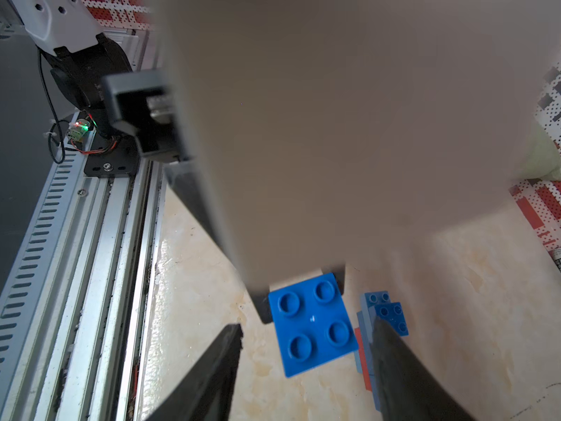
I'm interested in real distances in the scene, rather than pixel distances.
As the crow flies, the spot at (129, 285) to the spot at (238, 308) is 150 mm.
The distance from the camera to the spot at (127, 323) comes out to 324 mm.
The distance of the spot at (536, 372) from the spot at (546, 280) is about 167 mm.
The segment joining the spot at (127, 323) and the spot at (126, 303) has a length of 24 mm.
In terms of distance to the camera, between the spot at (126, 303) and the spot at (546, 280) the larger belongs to the spot at (546, 280).
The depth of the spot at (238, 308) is 336 mm.
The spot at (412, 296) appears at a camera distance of 360 mm.
